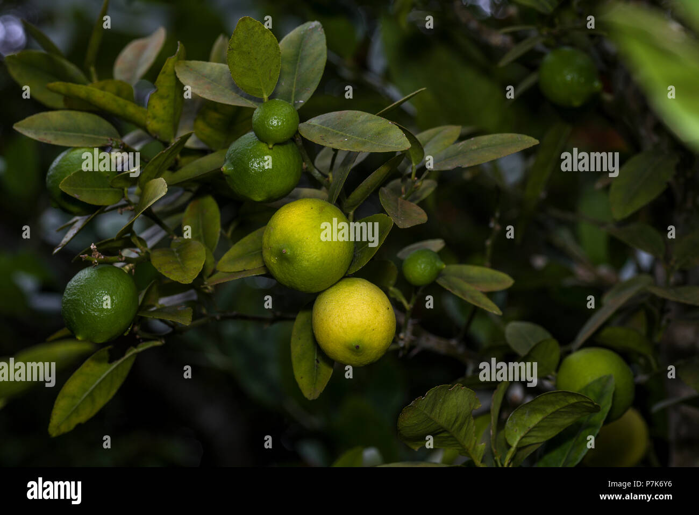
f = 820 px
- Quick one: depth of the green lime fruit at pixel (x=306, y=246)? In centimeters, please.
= 39.4
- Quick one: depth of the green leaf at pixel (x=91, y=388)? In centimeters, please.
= 45.6
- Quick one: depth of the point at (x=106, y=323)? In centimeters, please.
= 41.2
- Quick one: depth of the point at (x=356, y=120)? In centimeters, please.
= 40.7
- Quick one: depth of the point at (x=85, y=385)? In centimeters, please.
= 45.5
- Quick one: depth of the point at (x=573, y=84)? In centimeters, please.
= 53.1
